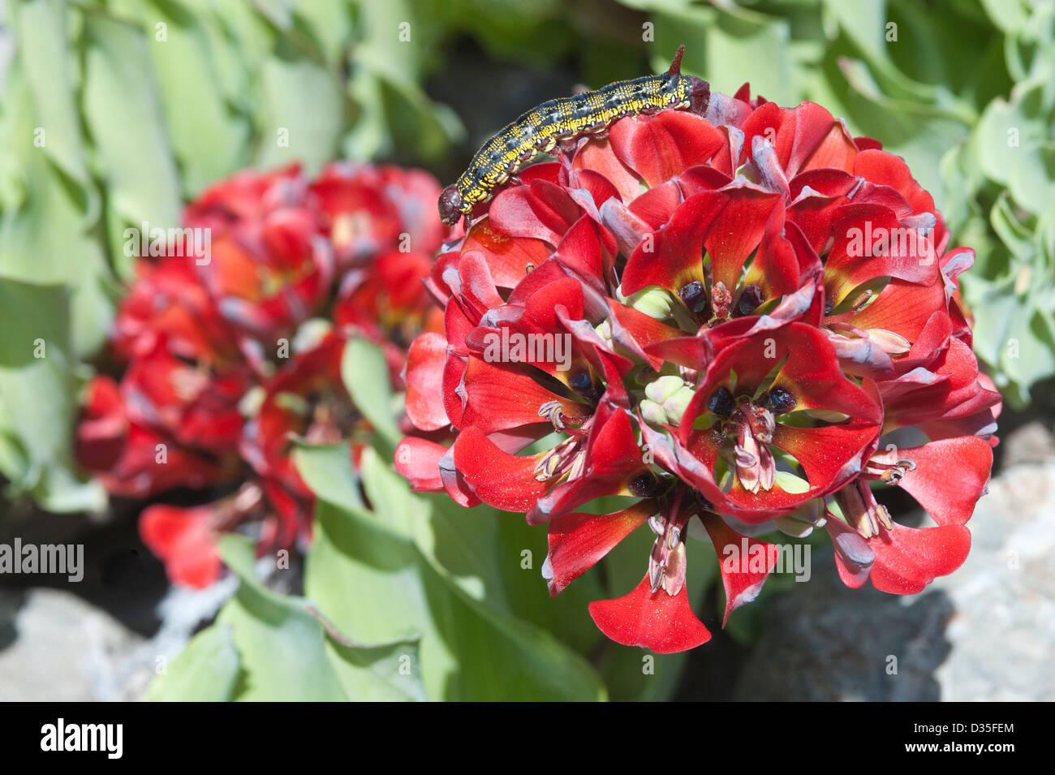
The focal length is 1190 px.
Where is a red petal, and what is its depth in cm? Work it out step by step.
Pixel: (664, 144)
Opposite edges: (612, 147), (724, 140)
Span in the image = sqrt((724 - 612)^2 + (147 - 140)^2) = 112 px
Real span: about 2.3 cm
Distance from the camera = focal length * real span / span in the image = 1190 * 2.3 / 112 = 24.4 cm
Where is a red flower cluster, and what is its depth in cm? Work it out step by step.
Pixel: (708, 356)
Opposite edges: (412, 348), (987, 377)
Span in the image = sqrt((987 - 412)^2 + (377 - 348)^2) = 576 px
Real span: about 11.3 cm
Distance from the camera = focal length * real span / span in the image = 1190 * 11.3 / 576 = 23.3 cm
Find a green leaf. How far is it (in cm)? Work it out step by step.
Pixel: (433, 613)
Opposite edges: (313, 543), (600, 697)
Span in the image = sqrt((600 - 313)^2 + (697 - 543)^2) = 326 px
Real span: about 8.2 cm
Distance from the camera = focal length * real span / span in the image = 1190 * 8.2 / 326 = 29.9 cm
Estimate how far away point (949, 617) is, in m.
0.33
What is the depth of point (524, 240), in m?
0.25
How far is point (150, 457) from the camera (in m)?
0.39
